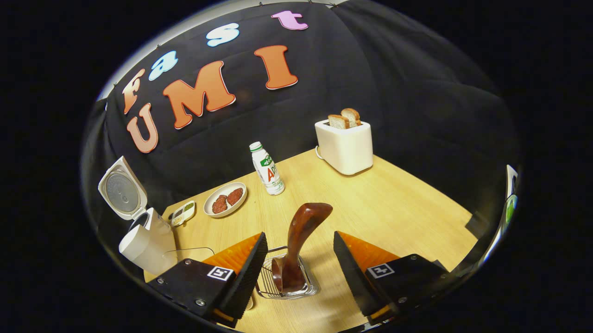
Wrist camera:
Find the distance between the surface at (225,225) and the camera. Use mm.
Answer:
406 millimetres
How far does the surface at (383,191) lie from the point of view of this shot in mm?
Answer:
345 millimetres
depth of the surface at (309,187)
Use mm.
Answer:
470 millimetres
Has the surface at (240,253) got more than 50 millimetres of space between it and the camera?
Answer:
yes
